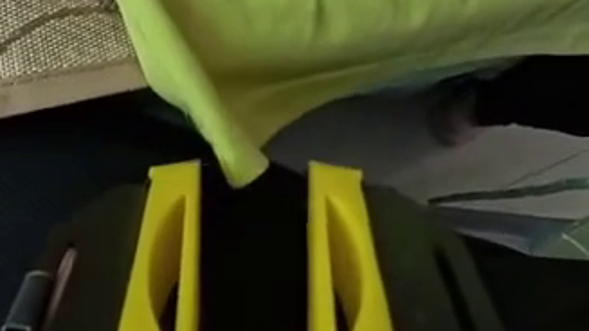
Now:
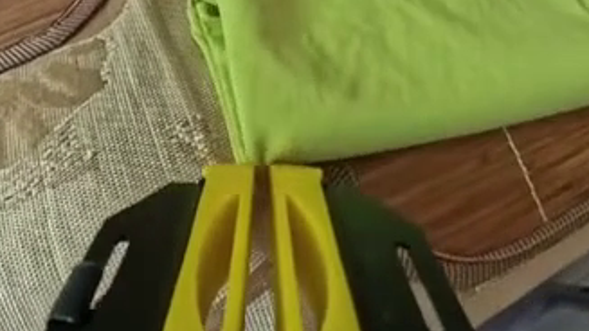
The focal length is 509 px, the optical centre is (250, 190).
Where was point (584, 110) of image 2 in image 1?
moved
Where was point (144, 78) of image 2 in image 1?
out of view
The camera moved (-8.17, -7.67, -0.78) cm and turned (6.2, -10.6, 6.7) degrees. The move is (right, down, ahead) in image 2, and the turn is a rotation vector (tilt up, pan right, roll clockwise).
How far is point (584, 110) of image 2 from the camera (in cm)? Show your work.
In image 1: it moved, so can't triangulate
Estimated depth ≈ 20.5 cm
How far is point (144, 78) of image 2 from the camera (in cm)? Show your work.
In image 1: out of view, so can't triangulate
Estimated depth ≈ 19.8 cm
